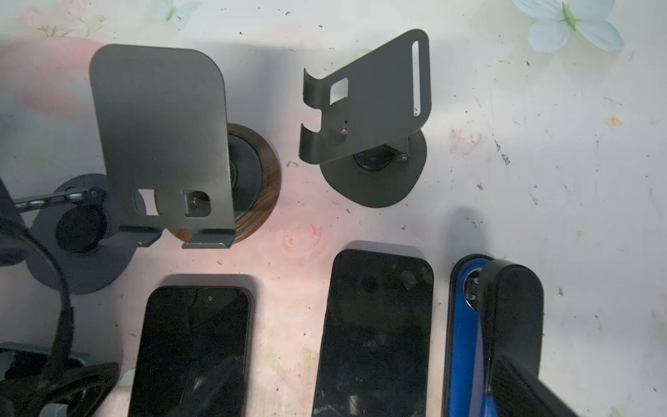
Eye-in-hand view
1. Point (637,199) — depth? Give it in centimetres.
The depth is 20.6 centimetres.
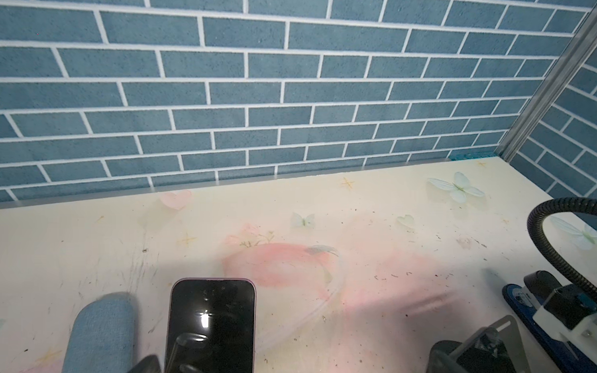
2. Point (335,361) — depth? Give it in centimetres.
The depth is 30.9 centimetres.
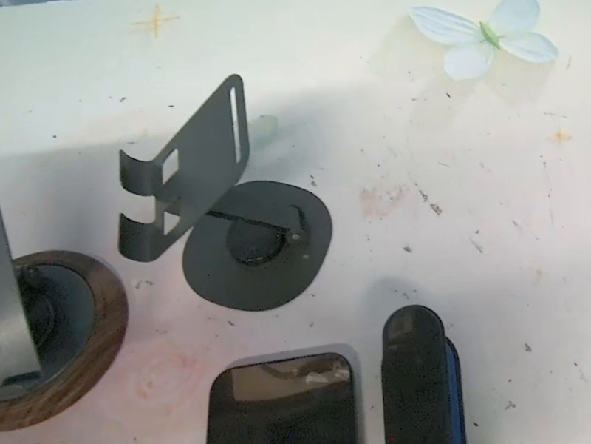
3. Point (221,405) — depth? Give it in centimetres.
The depth is 27.0 centimetres.
